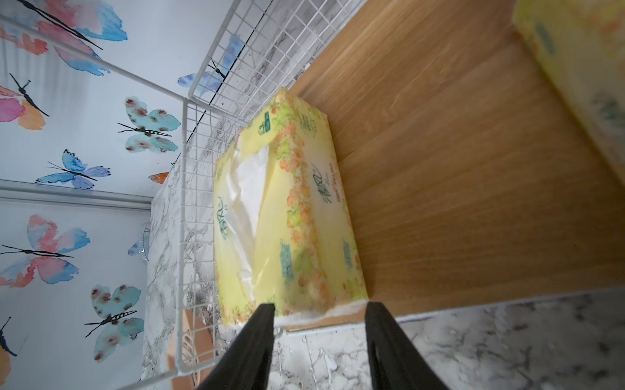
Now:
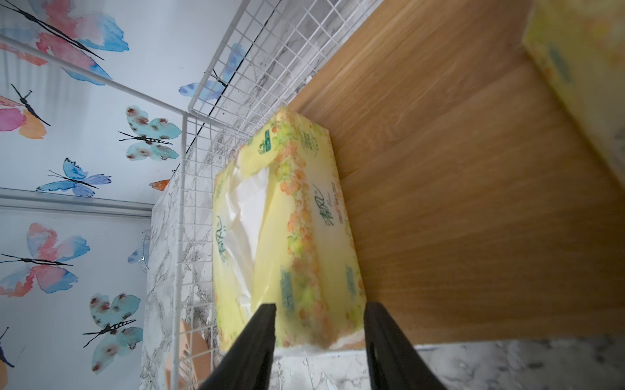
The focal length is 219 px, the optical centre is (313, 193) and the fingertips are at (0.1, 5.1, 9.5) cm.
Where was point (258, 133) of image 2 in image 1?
[258, 115]
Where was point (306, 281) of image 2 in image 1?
[305, 252]
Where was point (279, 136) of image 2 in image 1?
[278, 117]
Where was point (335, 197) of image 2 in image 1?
[332, 177]
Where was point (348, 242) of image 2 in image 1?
[345, 220]
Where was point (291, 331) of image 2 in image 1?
[290, 299]
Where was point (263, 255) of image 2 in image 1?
[263, 230]
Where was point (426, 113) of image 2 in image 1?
[421, 94]
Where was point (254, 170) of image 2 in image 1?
[253, 150]
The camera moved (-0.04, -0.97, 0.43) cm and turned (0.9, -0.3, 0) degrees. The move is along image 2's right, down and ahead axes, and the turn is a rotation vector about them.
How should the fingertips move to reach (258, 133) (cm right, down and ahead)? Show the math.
In image 1: (258, 115)
Lens distortion: small, but non-square pixels can throw off triangulation
Depth by eye ≈ 14.0 cm
Right of the camera ≈ -3.5 cm
Down from the camera ≈ -3.6 cm
From the fingertips = (right, down, depth) − fingertips = (-3.5, -3.6, 14.0) − (0.1, 5.1, 9.5) = (-3.6, -8.7, 4.5) cm
Between the fingers? no
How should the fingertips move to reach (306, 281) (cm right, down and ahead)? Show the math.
In image 1: (305, 252)
Lens distortion: small
With the camera's turn undone = (305, 252) rotated by (-0.9, 0.3, 0) degrees = (306, 256)
Shift in y = 256 − 281 = -25 px
Pixels from centre = 256 − 193 = 63 px
Depth = (focal length × move down − pixels from centre × move ahead) ÷ shift = (219 × (-0.97) − 63 × 0.43) ÷ (-25) = (-212.43 − 27.09) ÷ (-25) = -239.52 ÷ (-25) = 9.6 cm
Right of the camera ≈ -0.3 cm
Down from the camera ≈ 3.6 cm
From the fingertips = (right, down, depth) − fingertips = (-0.3, 3.6, 9.6) − (0.1, 5.1, 9.5) = (-0.4, -1.5, 0.1) cm
Between the fingers? maybe
